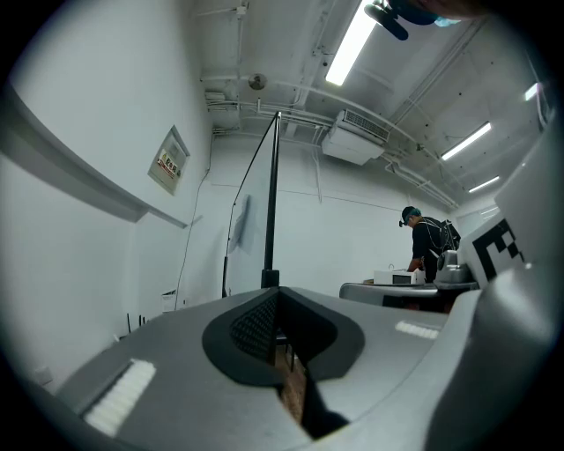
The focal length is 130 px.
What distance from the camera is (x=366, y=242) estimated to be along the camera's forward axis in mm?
2005

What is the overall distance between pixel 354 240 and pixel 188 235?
2398 millimetres

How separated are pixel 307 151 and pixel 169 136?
6.623ft

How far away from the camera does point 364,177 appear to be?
2311 mm

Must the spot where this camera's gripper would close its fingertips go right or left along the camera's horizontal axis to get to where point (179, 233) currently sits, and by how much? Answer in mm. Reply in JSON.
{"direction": "left", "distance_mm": 1199}

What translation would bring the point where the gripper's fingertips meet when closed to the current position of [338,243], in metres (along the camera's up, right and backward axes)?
(-0.240, 0.863, -1.791)

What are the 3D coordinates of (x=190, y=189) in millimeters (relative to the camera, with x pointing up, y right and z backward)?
(420, -1101, -1420)

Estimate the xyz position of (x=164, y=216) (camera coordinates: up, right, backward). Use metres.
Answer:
(0.077, -1.133, -1.050)

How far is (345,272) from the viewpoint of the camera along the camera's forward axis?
181.5 cm

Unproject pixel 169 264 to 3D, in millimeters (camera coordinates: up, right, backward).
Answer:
(-433, -1184, -1142)

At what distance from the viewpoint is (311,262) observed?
1.762 m

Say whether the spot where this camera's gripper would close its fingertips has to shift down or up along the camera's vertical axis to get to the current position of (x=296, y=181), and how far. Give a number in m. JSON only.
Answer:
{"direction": "up", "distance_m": 0.721}

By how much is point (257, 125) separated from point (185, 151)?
1334 millimetres

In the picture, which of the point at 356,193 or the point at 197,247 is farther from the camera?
the point at 356,193

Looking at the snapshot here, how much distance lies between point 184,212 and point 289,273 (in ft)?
4.869

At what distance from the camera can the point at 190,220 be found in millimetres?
1503

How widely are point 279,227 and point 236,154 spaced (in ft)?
4.352

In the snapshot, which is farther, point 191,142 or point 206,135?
point 206,135

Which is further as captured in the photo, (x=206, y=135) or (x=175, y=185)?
(x=206, y=135)

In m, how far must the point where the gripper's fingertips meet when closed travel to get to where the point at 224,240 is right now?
1.669

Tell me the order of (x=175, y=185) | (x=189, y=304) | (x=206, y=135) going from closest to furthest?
1. (x=175, y=185)
2. (x=189, y=304)
3. (x=206, y=135)

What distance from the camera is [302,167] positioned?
2.067m

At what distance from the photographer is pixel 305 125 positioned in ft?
5.886

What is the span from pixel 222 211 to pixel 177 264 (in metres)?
0.862

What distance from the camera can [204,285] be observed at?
4.681ft

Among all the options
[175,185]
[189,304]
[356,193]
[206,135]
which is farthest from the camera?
[356,193]

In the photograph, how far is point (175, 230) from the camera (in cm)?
126.9
